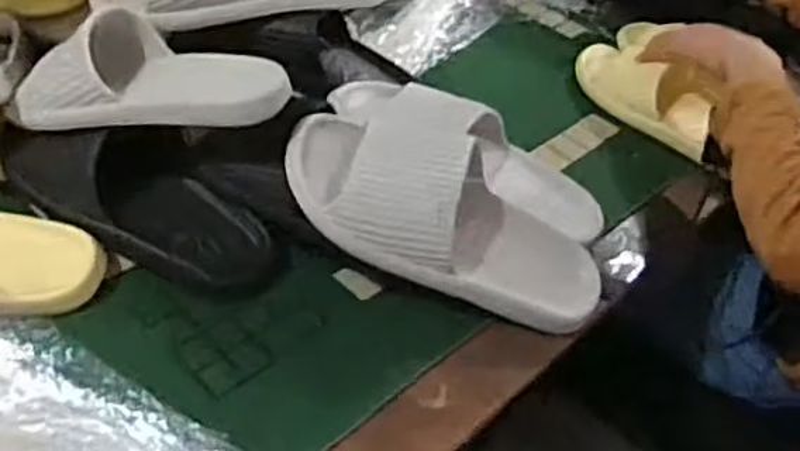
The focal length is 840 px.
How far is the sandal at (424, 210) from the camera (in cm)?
71.2
